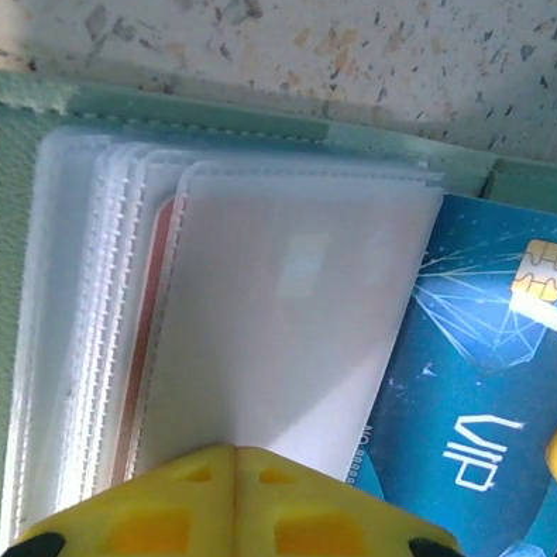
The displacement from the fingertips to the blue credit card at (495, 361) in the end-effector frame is 50 millimetres right, 11 millimetres up and 19 millimetres forward.
